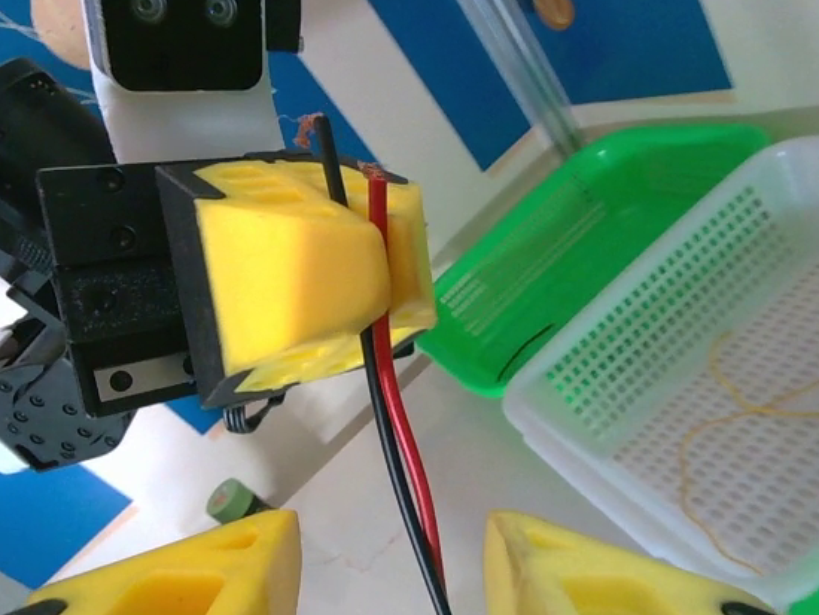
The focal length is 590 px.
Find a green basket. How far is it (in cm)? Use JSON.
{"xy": [577, 231], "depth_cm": 75.4}
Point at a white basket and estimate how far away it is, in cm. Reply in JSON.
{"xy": [763, 261], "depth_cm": 51.8}
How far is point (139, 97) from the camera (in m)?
0.155
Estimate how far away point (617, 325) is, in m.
0.503
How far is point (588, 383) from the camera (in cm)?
50.7
